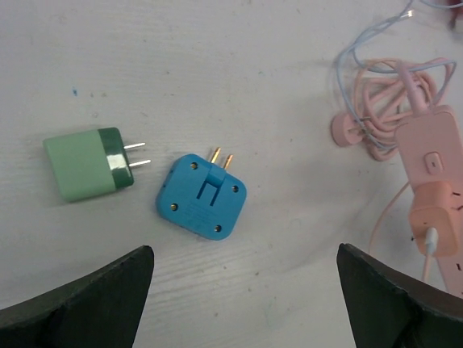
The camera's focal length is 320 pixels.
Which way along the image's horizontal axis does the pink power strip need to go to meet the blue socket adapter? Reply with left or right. Left.
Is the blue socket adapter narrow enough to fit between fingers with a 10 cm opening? Yep.
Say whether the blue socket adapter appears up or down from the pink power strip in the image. Down.
